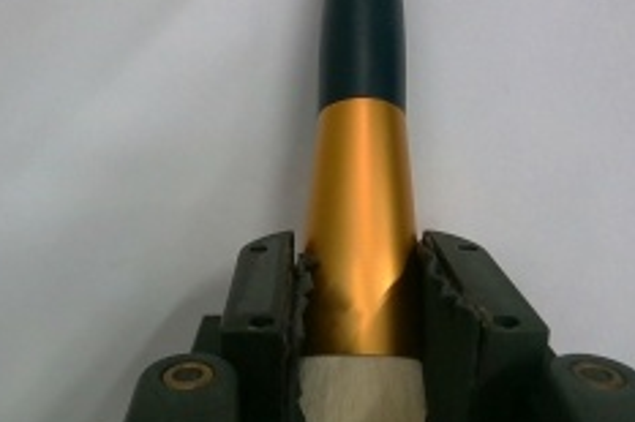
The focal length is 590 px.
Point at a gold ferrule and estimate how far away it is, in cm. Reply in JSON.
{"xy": [361, 317], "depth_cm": 9.1}
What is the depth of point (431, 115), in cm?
12.9
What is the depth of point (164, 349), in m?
0.119
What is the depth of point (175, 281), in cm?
12.2
